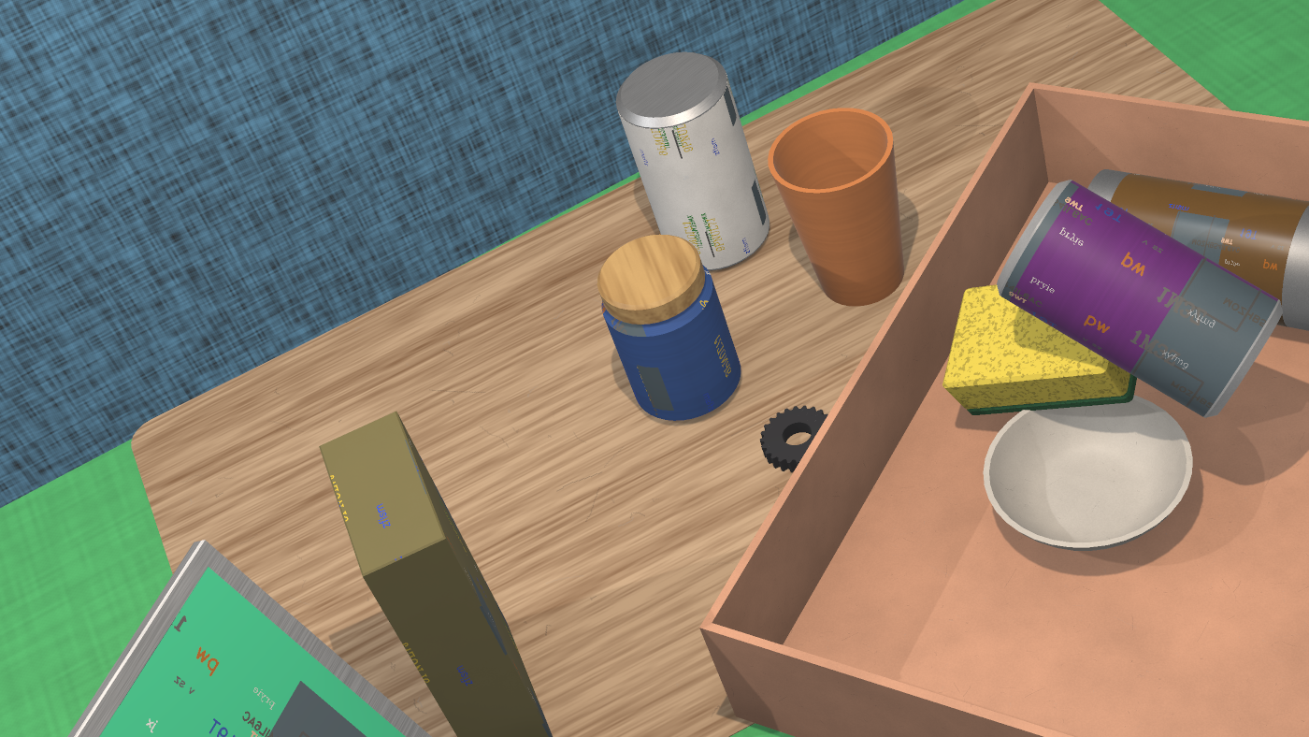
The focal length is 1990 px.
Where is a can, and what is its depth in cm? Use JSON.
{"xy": [1139, 297], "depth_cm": 93.0}
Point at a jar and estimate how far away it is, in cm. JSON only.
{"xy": [668, 327], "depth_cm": 106.9}
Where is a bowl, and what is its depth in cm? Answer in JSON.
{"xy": [1088, 473], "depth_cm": 101.7}
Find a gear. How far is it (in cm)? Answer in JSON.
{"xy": [784, 430], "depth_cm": 109.1}
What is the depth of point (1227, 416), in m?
1.024
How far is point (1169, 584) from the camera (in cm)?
96.3
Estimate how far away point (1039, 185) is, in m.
1.166
